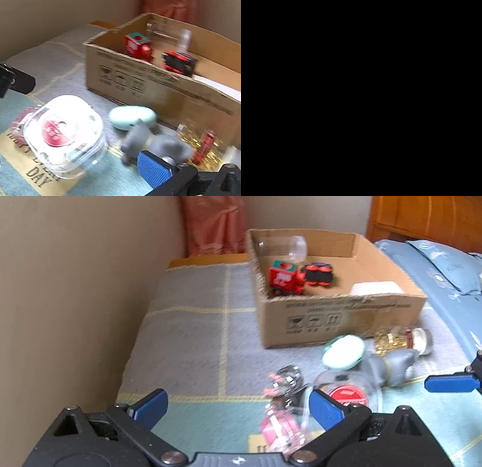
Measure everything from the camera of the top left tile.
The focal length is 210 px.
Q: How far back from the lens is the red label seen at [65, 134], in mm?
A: 201 mm
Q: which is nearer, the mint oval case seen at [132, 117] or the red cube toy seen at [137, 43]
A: the mint oval case
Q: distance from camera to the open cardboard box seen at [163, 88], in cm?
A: 26.5 cm
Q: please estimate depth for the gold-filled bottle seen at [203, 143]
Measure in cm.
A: 22.3 cm
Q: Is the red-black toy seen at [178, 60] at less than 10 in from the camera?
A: no
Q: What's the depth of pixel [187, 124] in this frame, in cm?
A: 27.3 cm
